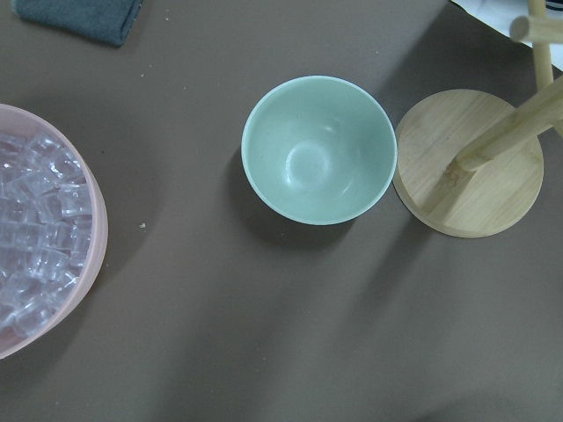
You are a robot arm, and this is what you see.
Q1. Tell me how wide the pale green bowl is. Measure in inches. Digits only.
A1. 5.3

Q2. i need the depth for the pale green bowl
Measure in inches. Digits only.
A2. 15.6

